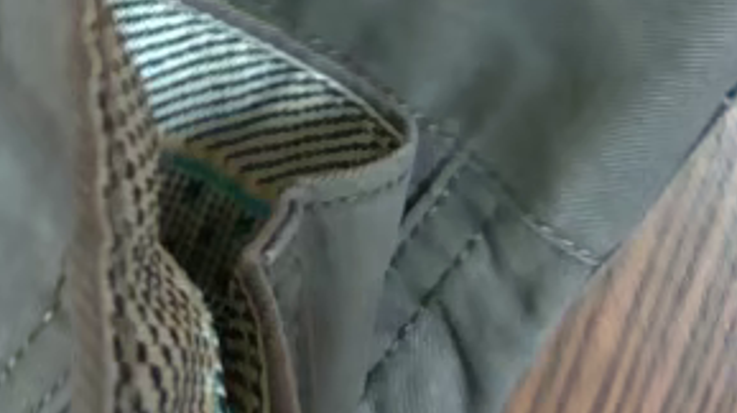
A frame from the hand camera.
Q1. i need the depth for point <177, 95>
Report lengths in mm. Number only.
A1. 109

Q2. Camera distance of point <480, 14>? Report lengths in mm. Number only.
A2. 108

Q3. Measure point <480, 14> to point <488, 123>, straight line. Report lengths in mm. Number only.
A3. 14

Q4. Tell me the distance from the viewpoint to point <618, 65>. Report lengths in mm. Number only.
A4. 108

Q5. Find the real distance, not the image one, between point <677, 54> and point <404, 248>. Report lengths in mm. Number only.
A5. 42

